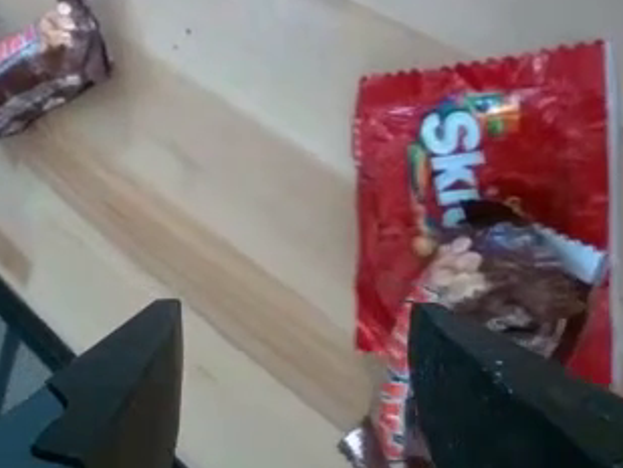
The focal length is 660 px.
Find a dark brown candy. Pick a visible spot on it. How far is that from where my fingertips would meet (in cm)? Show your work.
Where the fingertips would meet: pixel (314, 337), depth ≈ 10.9 cm
Dark brown candy: pixel (27, 71), depth ≈ 24.6 cm
Ahead = object depth − fingertip depth = 24.6 − 10.9 = 13.7 cm
Right of the fingertips ≈ -9.4 cm
Down from the fingertips ≈ -7.6 cm
Distance = √(ahead² + right² + down²) = √(13.7² + (-9.4)² + (-7.6)²) = 18.3 cm
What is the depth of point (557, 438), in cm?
6.4
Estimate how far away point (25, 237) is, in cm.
30.3
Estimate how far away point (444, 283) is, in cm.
16.1
